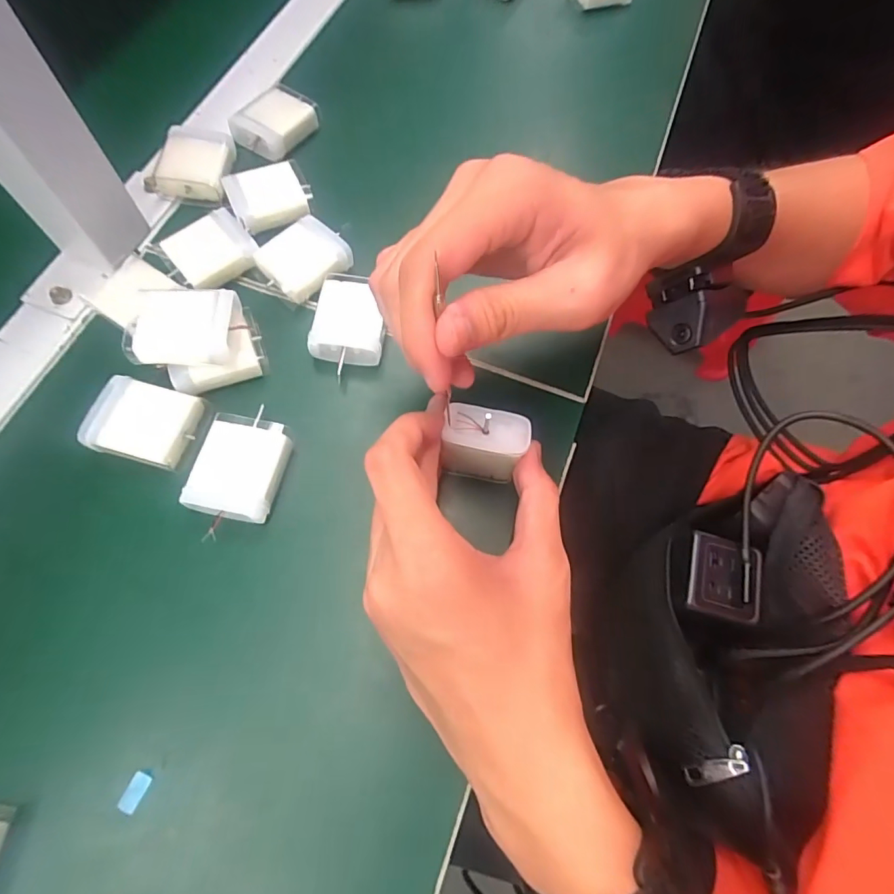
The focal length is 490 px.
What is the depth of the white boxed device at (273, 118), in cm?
34.9
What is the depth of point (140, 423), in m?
0.253
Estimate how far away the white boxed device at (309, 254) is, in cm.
30.4
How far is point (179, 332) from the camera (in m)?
0.258
